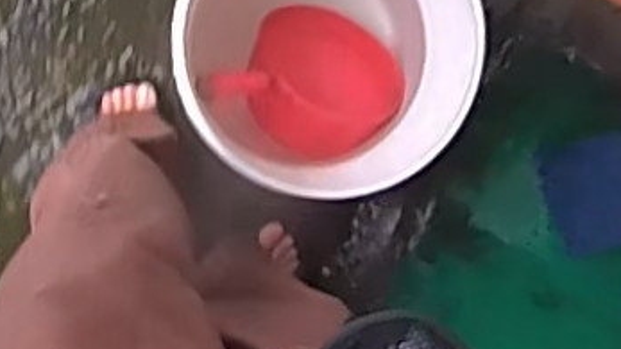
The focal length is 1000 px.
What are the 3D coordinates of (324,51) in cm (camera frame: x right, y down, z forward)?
(1.7, -14.4, 116.9)

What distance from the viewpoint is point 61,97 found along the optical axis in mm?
1271

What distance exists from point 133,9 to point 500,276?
58.8 centimetres

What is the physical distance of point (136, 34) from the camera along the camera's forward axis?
1.285m

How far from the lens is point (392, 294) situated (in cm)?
133.5

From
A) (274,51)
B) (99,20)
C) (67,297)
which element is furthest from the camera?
(99,20)

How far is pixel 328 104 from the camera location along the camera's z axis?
1.167 meters

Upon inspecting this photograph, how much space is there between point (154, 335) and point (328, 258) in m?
0.734

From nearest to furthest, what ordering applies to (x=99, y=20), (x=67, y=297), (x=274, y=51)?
(x=67, y=297)
(x=274, y=51)
(x=99, y=20)

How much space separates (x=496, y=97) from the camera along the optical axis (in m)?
1.278

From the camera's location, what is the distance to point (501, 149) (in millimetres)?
1290

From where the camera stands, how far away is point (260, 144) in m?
1.161

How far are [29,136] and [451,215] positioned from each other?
0.556 metres

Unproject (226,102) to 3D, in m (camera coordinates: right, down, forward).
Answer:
(-0.097, -0.083, 1.150)

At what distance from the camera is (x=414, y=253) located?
52.44 inches

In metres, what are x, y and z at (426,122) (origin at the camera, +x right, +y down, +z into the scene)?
(0.125, -0.056, 1.080)

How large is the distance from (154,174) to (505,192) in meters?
0.477

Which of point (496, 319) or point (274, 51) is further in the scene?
point (496, 319)

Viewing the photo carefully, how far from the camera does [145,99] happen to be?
125.2 cm

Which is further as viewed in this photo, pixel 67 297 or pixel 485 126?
pixel 485 126

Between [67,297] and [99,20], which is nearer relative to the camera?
[67,297]

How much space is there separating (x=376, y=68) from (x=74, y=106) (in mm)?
390

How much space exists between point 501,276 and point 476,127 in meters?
0.196
